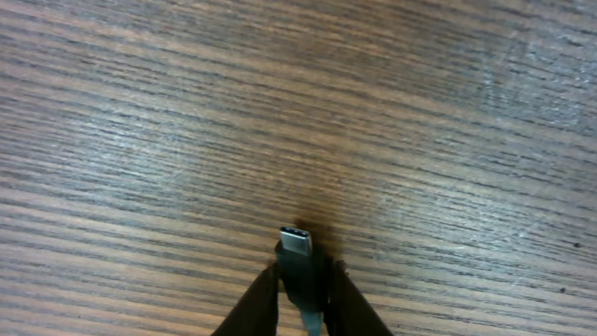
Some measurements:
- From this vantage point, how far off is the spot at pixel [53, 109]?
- approx. 7.1 centimeters
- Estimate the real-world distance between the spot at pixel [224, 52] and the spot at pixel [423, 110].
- approx. 4.1 centimeters
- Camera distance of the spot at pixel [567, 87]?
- approx. 6.1 centimeters
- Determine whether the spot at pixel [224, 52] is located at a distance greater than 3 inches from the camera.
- no
